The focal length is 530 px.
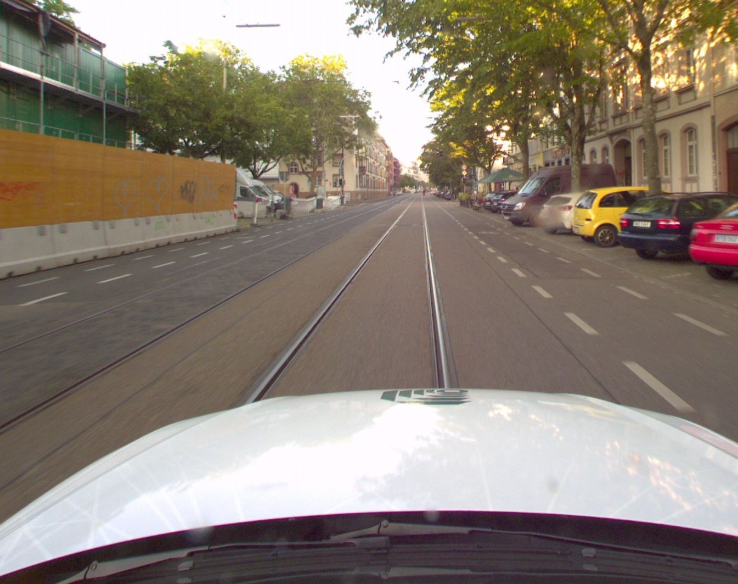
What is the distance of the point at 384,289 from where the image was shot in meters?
8.53

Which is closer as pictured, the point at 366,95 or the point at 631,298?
the point at 631,298

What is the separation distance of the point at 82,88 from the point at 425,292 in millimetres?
24870

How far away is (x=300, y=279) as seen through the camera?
31.8ft

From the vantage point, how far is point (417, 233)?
19418mm

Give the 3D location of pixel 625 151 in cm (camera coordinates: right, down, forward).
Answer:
(1411, -748, 2720)

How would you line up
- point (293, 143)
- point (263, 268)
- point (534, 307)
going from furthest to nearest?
point (293, 143) > point (263, 268) > point (534, 307)

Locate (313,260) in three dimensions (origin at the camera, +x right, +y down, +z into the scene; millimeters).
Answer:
(-1247, -758, 12474)

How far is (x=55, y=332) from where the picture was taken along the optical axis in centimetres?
689

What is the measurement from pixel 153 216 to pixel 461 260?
1088cm

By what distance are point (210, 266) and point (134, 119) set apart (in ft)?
77.5

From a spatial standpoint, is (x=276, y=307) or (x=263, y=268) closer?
(x=276, y=307)

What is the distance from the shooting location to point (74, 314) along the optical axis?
7.69 m

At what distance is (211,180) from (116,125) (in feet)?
37.7

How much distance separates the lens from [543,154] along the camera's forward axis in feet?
145

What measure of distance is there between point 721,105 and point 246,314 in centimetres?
1821

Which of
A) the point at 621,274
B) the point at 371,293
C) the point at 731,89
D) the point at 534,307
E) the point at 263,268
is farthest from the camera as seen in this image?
the point at 731,89

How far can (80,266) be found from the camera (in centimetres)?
1388

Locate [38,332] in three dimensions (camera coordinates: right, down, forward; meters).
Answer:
(-3.80, 0.39, 6.76)

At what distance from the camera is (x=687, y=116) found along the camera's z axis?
19.1 m

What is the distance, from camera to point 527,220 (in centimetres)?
2214

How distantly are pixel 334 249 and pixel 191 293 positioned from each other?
6.07m

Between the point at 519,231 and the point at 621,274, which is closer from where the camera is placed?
the point at 621,274
